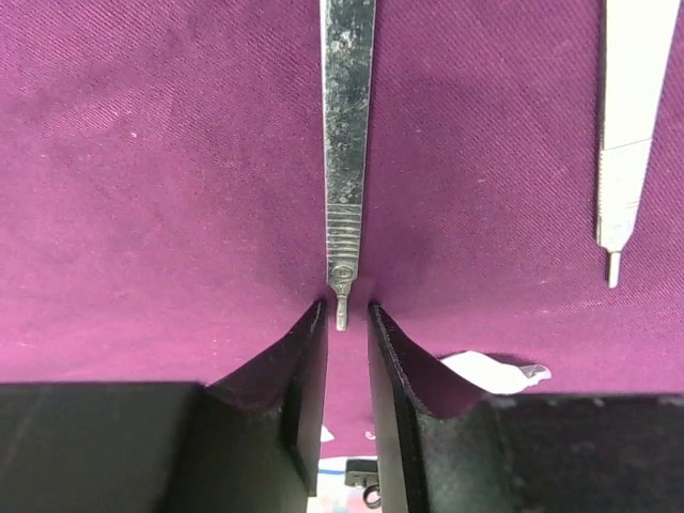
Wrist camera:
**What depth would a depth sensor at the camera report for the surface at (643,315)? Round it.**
It's 14 centimetres away.

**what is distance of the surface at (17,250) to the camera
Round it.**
Close to 13 centimetres.

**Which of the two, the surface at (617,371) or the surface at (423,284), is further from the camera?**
I think the surface at (617,371).

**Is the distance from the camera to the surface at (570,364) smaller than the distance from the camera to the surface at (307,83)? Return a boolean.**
false

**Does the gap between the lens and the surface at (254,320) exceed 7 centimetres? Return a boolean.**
true

